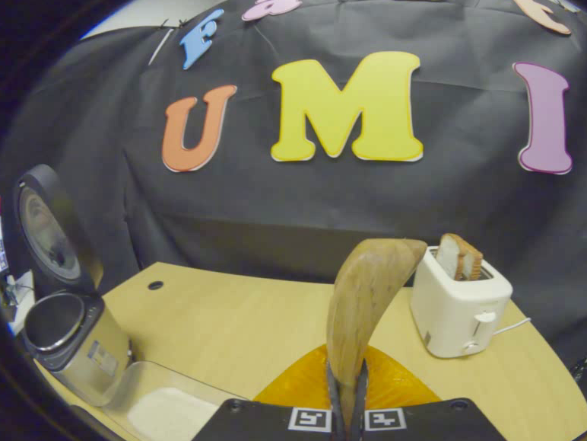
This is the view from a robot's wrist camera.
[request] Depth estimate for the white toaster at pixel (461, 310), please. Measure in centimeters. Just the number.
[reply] 27.0
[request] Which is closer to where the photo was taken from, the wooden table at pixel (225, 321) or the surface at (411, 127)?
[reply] surface at (411, 127)
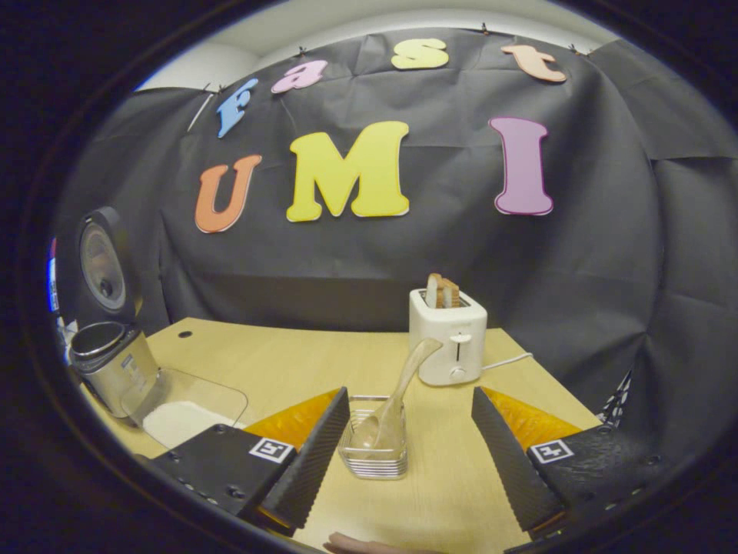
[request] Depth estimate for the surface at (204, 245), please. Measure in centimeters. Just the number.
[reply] 61.9
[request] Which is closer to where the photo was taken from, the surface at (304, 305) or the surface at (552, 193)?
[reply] surface at (552, 193)
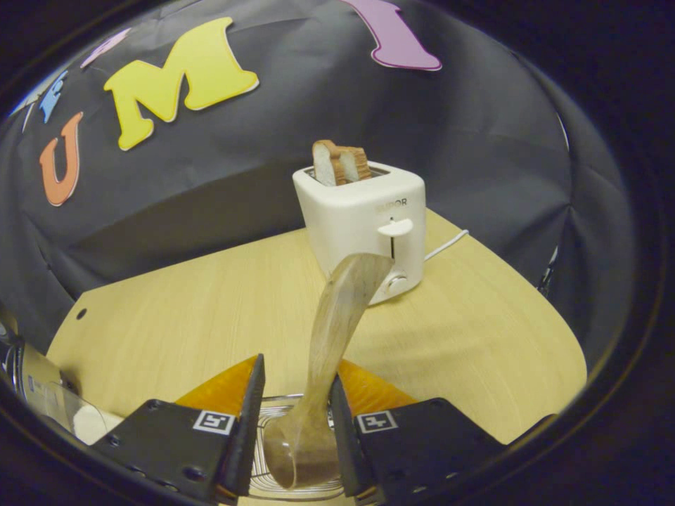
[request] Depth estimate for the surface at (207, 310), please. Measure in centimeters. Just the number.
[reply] 33.6
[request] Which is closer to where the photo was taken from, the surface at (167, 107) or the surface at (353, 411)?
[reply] surface at (353, 411)
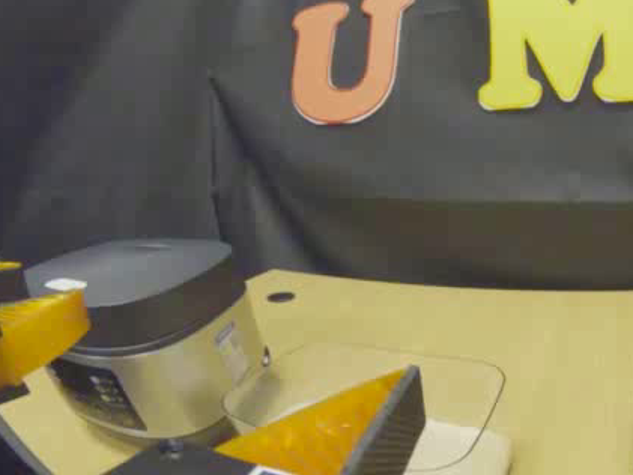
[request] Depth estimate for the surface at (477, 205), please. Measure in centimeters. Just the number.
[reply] 56.3
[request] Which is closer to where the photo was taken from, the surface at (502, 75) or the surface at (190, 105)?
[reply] surface at (502, 75)
